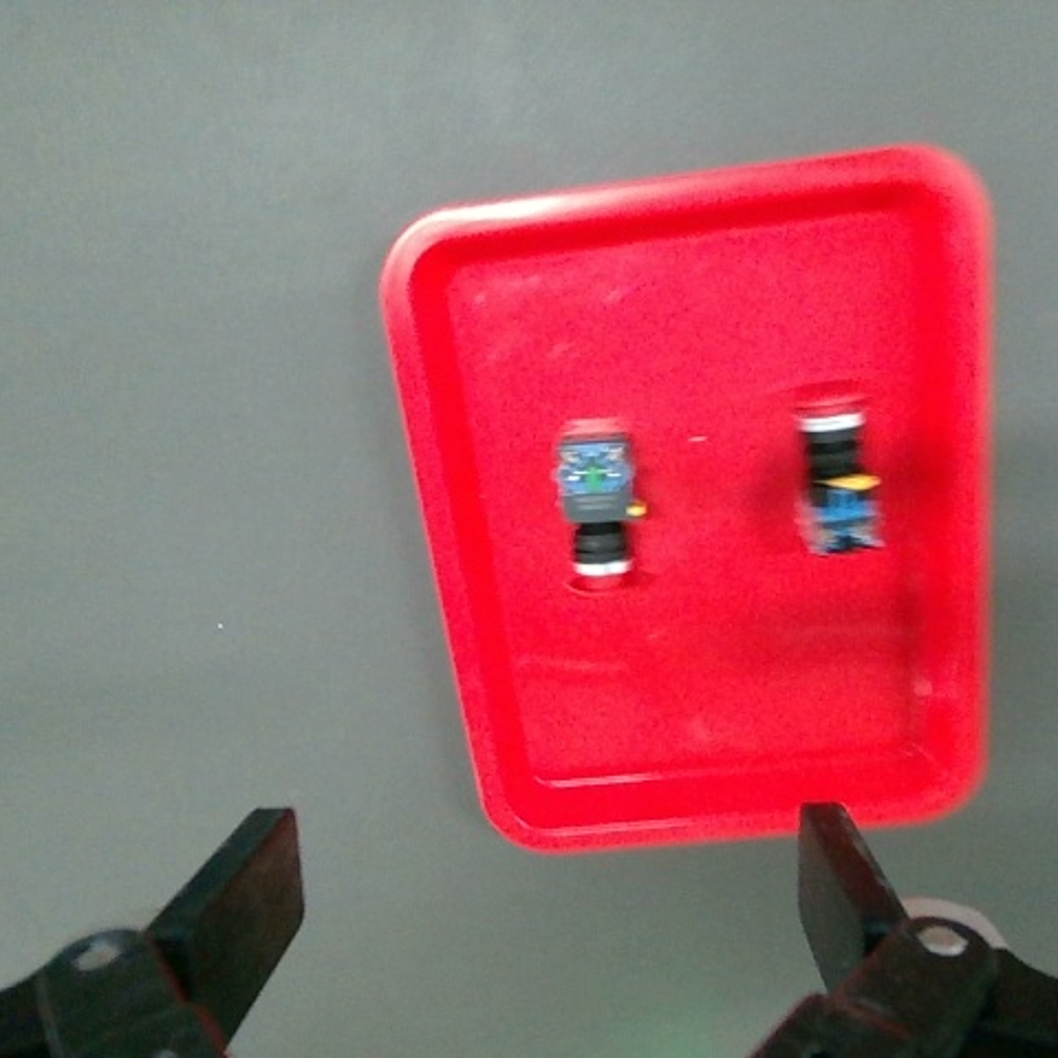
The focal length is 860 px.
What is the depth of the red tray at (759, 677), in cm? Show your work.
Actual span: about 33.7 cm
Edge pixels: (675, 176), (760, 834)
Span in the image = sqrt((760 - 675)^2 + (834 - 176)^2) = 663 px
Depth = focal length * actual span / span in the image = 860 * 33.7 / 663 = 43.7 cm
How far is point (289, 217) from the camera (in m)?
0.392
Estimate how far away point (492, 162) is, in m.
0.382
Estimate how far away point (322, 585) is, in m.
0.449
